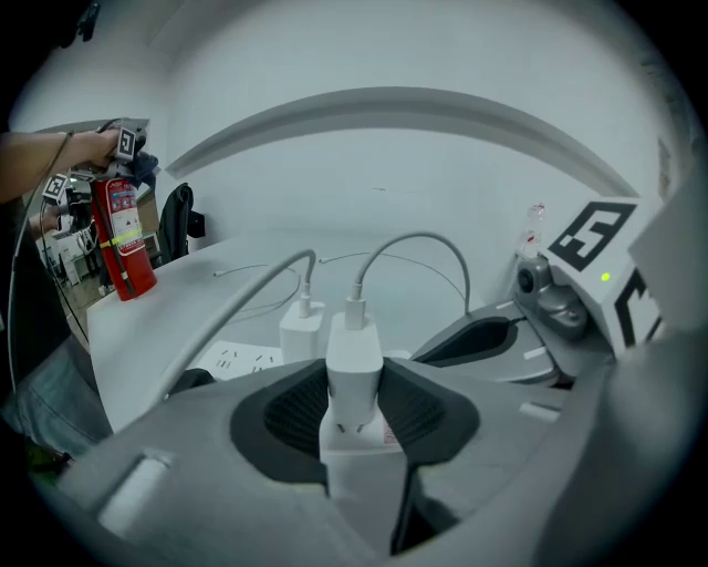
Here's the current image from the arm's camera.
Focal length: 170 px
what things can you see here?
there are white chargers, cables, a power strip, grippers, marker cubes, a red fire extinguisher, a black chair and a white table.
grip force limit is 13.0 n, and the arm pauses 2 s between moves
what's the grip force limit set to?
it's set to 13.0 n.
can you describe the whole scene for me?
a gray gripper with black finger pads is closed around a white charger with a cable plugged into its top, over a white table. another white charger sits in a power strip behind it, and a second gripper with a black and white marker cube is on the right. on the left, someone is by a red fire extinguisher, with a black chair behind it.
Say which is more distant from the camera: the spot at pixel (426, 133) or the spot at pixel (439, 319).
spot at pixel (426, 133)
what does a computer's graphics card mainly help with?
drawing images on the screen
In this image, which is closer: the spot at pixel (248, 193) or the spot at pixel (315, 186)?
spot at pixel (315, 186)
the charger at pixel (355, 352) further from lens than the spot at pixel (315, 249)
No.
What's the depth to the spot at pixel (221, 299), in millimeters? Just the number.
280
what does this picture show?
it's a fisheye view of a gripper holding a white charger over a white table, with a person and a red fire extinguisher off to the left.
